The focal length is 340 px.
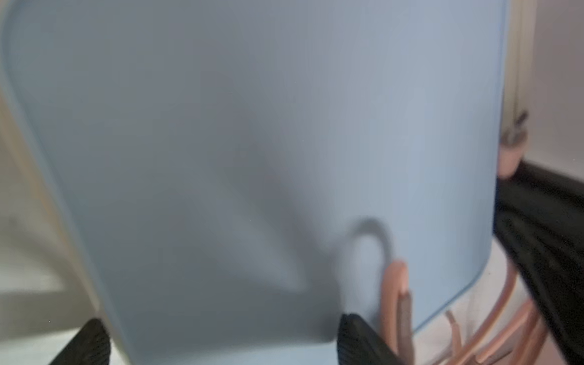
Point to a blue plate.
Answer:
(272,106)

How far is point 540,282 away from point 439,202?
0.141ft

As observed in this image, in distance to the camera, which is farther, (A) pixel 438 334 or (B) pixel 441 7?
(A) pixel 438 334

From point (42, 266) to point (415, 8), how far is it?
0.118 m

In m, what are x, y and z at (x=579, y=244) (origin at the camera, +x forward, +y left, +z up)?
(0.135, -0.092, -0.018)

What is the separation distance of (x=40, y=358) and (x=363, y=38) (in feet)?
0.394

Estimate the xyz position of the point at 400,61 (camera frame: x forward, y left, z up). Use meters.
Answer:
(0.096, -0.028, 0.031)

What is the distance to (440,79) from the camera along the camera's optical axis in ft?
0.350

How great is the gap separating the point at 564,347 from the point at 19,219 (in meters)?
0.171

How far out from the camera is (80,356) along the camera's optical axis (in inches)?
2.92

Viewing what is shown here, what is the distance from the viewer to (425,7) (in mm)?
96

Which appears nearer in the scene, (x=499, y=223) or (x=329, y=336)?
(x=329, y=336)

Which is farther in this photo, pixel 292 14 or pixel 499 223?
pixel 499 223

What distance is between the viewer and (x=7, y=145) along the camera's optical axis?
0.067 metres

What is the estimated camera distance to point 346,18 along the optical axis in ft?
0.273

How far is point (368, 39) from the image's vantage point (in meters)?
0.088

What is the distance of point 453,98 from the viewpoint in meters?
0.113

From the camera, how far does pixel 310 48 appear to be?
3.17 inches
